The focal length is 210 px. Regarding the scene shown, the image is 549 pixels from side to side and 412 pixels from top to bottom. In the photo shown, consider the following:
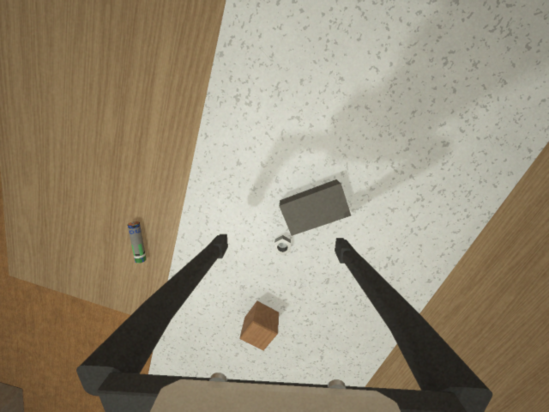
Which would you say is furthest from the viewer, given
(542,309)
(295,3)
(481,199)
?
(542,309)

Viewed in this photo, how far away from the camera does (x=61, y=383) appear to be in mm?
1397

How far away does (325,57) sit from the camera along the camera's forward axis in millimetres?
161

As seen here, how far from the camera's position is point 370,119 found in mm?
172

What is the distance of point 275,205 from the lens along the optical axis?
0.659 feet

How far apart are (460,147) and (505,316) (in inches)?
7.85

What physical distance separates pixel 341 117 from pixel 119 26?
0.19m

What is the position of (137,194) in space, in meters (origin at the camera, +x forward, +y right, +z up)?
(0.207, -0.136, 0.012)

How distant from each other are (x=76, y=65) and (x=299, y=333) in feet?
1.12

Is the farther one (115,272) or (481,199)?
(115,272)

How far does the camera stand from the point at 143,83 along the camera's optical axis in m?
0.17

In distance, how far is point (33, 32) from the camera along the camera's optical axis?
0.17m

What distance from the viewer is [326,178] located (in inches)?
7.48

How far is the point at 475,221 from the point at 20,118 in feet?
1.41

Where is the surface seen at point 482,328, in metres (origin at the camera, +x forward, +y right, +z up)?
(0.232, 0.232, -0.136)

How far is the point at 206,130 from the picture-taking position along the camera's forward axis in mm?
183

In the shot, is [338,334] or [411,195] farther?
[338,334]
